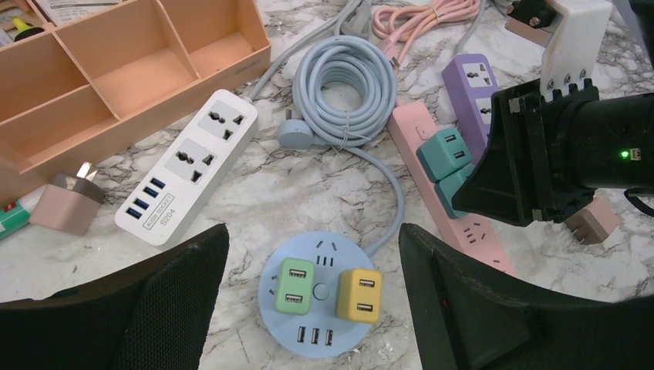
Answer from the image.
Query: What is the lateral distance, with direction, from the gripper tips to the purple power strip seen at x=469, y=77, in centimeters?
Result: Right: 18.1 cm
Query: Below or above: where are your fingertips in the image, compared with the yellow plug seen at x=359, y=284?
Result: Above
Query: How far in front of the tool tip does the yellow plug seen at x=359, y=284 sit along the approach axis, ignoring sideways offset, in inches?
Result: 1.0 in
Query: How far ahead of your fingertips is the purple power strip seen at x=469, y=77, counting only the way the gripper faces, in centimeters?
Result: 28.6 cm
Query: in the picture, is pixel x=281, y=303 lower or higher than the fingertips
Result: Lower
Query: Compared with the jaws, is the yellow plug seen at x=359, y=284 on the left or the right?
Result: Right
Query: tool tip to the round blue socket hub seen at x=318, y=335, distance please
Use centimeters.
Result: 16.9 cm
